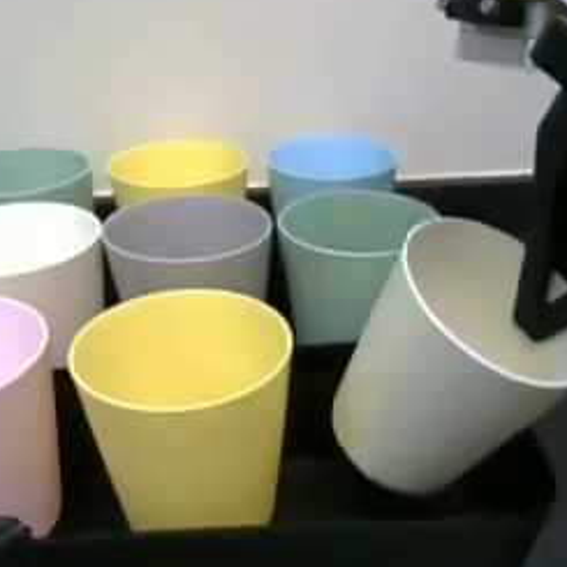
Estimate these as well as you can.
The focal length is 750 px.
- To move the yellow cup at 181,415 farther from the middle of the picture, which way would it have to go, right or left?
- Left.
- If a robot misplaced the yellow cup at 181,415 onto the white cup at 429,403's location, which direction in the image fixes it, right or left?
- Left.
